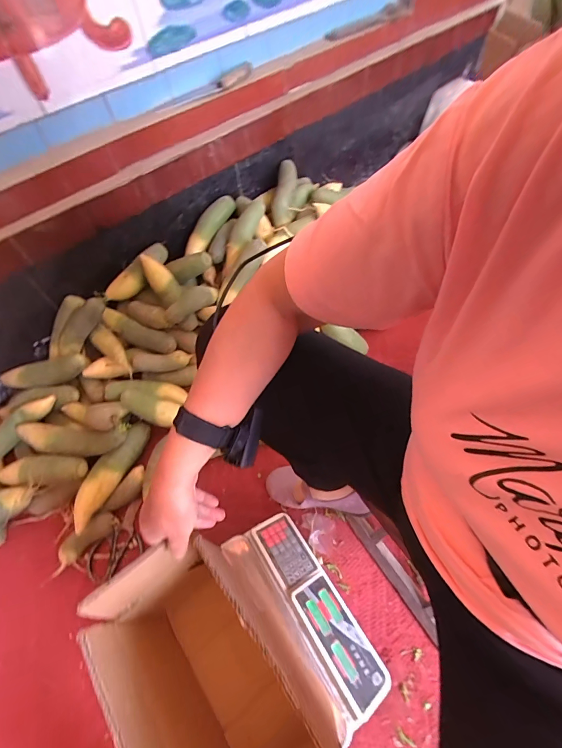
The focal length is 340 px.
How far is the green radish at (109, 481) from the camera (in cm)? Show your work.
Endpoints: (148, 425), (74, 528)
Real size ≈ 28.0 cm
Size in the image = sqrt((148 - 74)^2 + (528 - 425)^2) = 127 px
Distance = focal length * real size / size in the image = 340 * 28.0 / 127 = 75.0 cm
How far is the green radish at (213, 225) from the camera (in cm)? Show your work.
Endpoints: (230, 196), (186, 255)
Real size ≈ 20.5 cm
Size in the image = sqrt((230 - 186)^2 + (255 - 196)^2) = 74 px
Distance = focal length * real size / size in the image = 340 * 20.5 / 74 = 94.2 cm
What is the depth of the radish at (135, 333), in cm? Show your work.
Endpoints: (103, 316), (176, 349)
Real size ≈ 20.8 cm
Size in the image = sqrt((176 - 103)^2 + (349 - 316)^2) = 80 px
Distance = focal length * real size / size in the image = 340 * 20.8 / 80 = 88.4 cm
